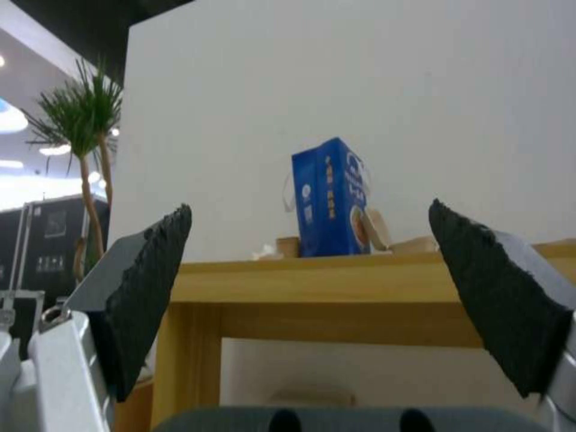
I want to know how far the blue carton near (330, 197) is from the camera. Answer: It's 97.3 cm away.
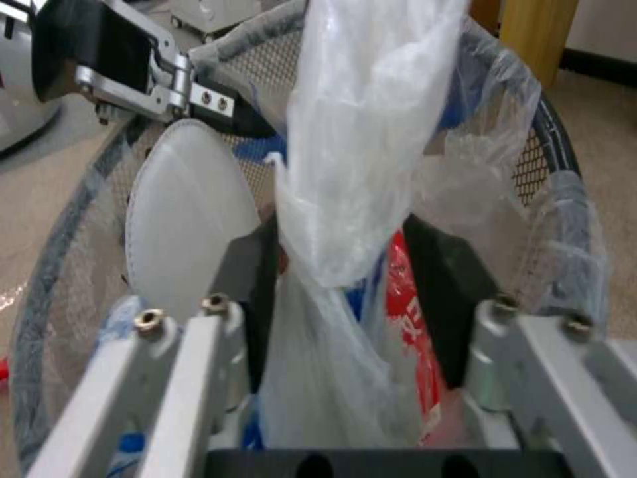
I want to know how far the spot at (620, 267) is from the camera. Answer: It's 59.0 cm away.
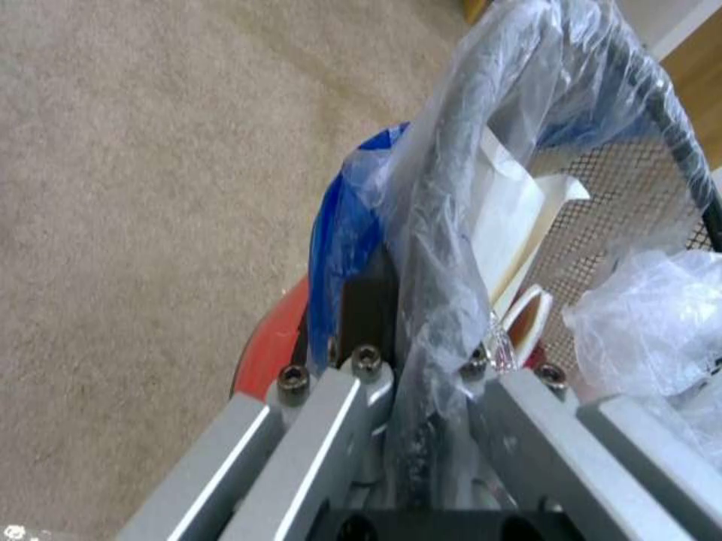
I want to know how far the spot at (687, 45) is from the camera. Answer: It's 121.2 cm away.
